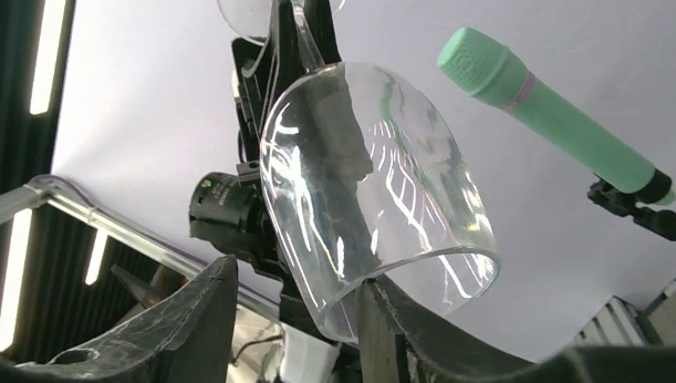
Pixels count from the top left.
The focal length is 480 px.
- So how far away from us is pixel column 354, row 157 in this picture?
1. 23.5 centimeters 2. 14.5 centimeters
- 2
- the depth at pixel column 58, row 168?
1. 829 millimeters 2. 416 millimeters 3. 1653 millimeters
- 1
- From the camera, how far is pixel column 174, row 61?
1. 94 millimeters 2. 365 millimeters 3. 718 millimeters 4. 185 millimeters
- 3
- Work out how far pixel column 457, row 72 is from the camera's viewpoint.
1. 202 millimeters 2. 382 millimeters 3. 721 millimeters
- 2
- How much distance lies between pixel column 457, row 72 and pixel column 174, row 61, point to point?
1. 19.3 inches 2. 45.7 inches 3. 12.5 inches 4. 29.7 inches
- 1
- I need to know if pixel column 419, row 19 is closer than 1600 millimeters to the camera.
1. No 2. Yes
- 2
